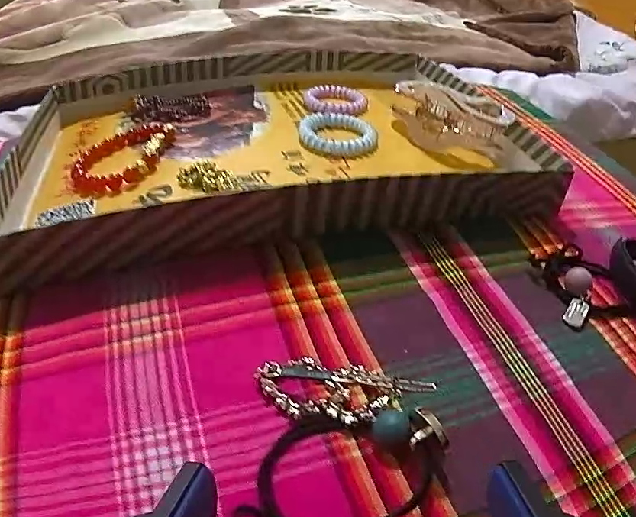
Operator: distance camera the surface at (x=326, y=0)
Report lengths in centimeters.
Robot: About 115.8 cm.
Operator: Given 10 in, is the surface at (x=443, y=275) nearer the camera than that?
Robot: Yes.
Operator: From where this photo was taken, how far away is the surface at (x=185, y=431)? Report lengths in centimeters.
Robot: About 14.5 cm.
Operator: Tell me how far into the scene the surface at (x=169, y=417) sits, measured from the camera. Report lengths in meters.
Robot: About 0.149 m.
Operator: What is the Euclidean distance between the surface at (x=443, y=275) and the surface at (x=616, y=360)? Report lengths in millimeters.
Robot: About 92 mm.
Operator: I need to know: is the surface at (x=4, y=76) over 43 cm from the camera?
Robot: Yes.
